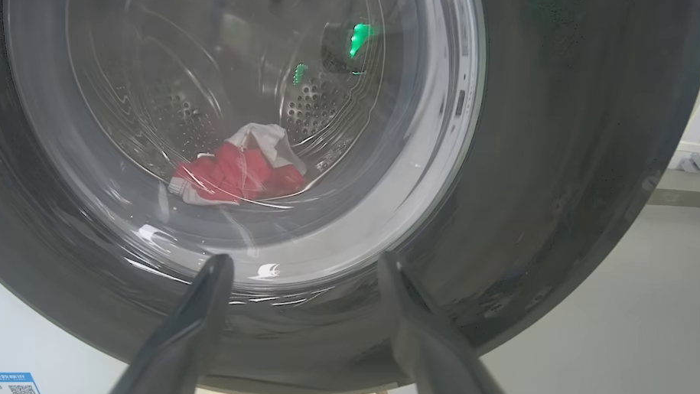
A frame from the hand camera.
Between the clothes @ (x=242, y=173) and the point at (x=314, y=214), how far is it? Somewhere around 0.095 m.
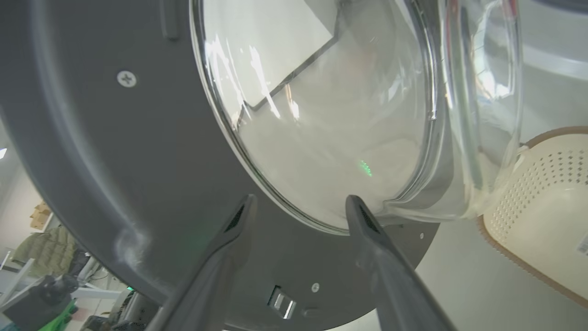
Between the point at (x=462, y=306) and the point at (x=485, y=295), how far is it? Somewhere around 0.050 m.
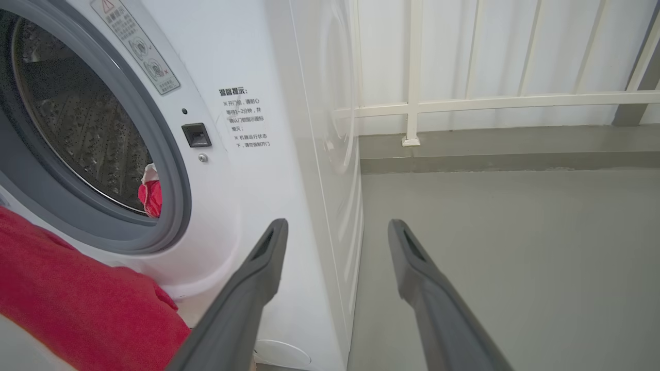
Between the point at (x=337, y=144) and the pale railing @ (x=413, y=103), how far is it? Somewhere around 0.861 m.
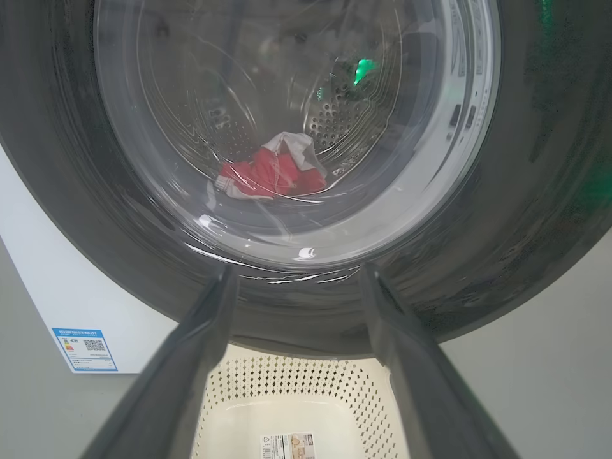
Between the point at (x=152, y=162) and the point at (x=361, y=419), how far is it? Somewhere around 0.487 m.
